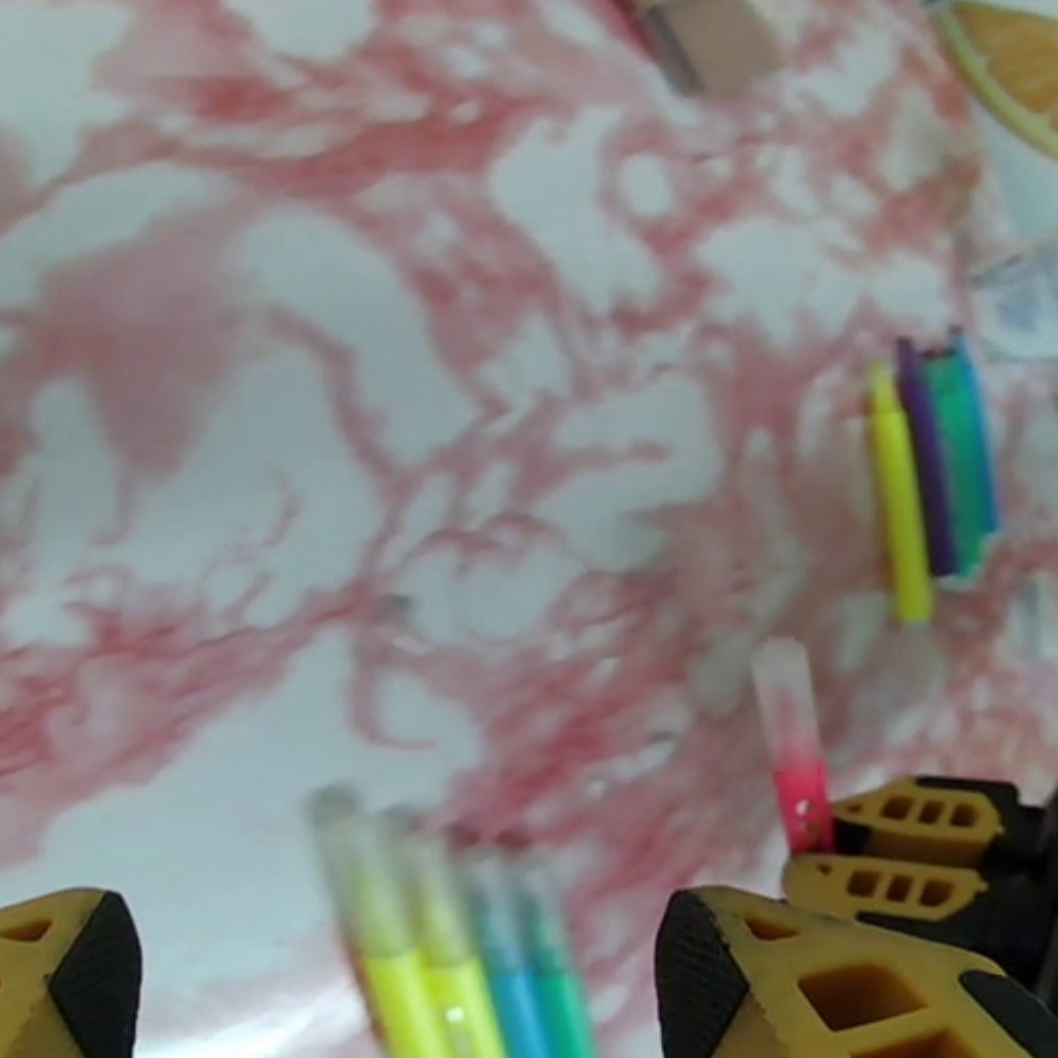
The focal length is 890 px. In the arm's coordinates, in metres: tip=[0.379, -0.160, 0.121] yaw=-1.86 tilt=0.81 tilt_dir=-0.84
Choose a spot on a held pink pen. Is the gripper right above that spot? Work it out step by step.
Held pink pen: at (789, 746)
Spot straight below the gripper: (164, 800)
Gap right in the picture ≈ 0.159 m
Gap up in the picture ≈ 0.007 m
Picture right, in the arm's axes = (cos(yaw), sin(yaw)) = (cos(-1.86), sin(-1.86)) = (-0.285, -0.958)
Picture up, in the arm's axes = (-sin(yaw), cos(yaw)) = (0.958, -0.285)
Move = gap right × picture right + gap up × picture up = 0.159 × (-0.285, -0.958) + 0.007 × (0.958, -0.285) = (-0.039, -0.154) m
Target = tip + move = (0.379, -0.160) + (-0.039, -0.154) = (0.340, -0.314) m
Length of the move = √((-0.039)² + (-0.154)²) = 0.159 m
Lined up (within 0.02 m)? 0.159 ≥ 0.02, so no
